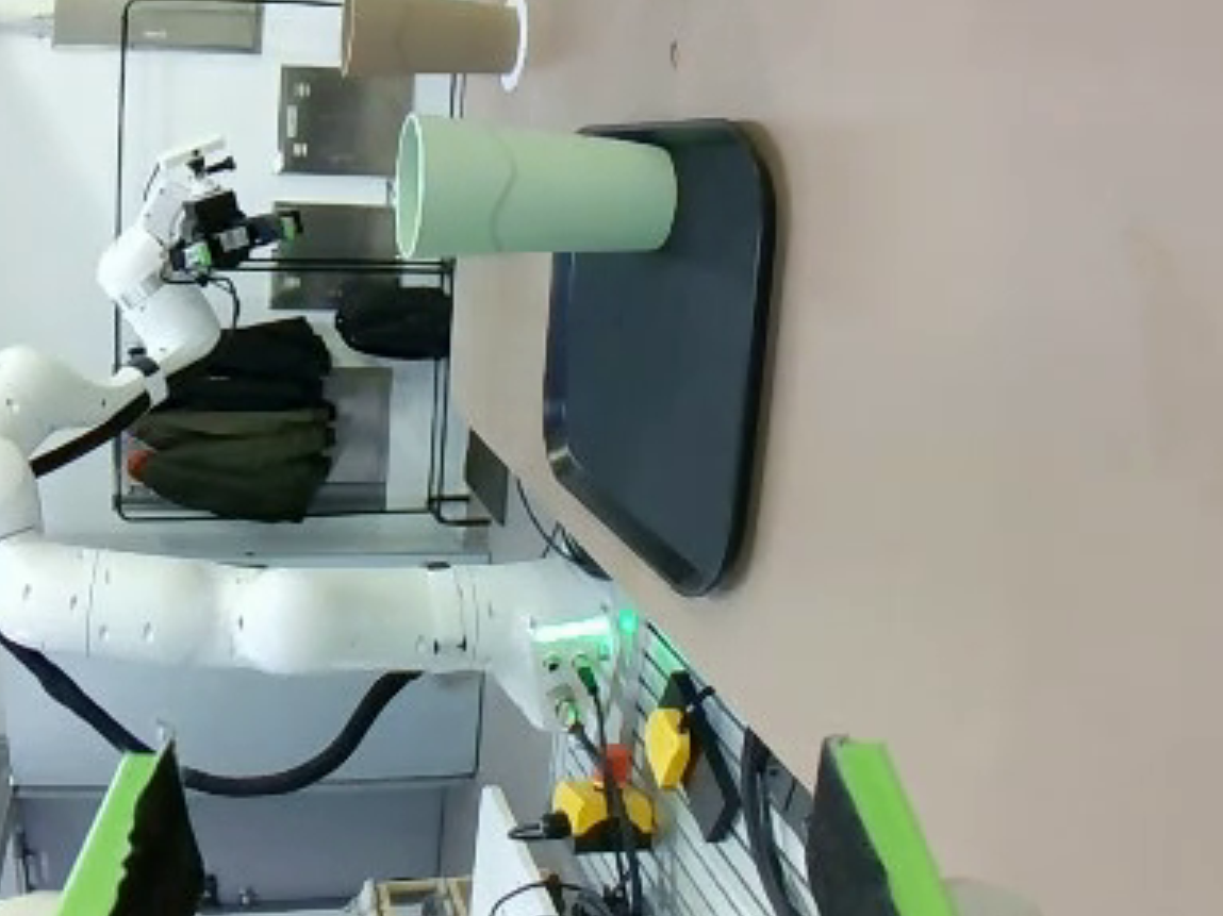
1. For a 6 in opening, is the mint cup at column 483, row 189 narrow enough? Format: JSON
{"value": true}
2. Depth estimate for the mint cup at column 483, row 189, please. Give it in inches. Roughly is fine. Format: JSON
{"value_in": 25}
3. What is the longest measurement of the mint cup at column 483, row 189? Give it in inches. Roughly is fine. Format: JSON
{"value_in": 7}
